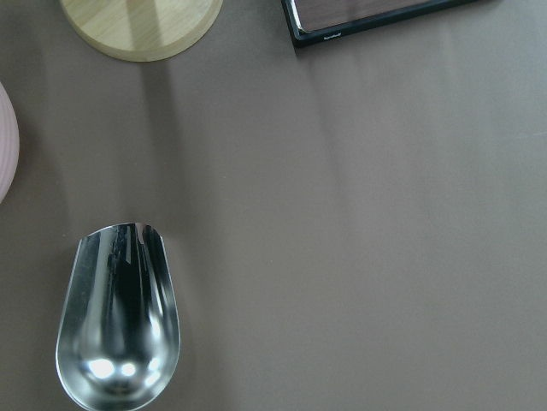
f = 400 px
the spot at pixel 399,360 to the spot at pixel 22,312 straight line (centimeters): 33
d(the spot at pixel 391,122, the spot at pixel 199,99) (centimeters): 17
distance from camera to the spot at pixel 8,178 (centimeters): 31
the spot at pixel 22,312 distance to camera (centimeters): 35
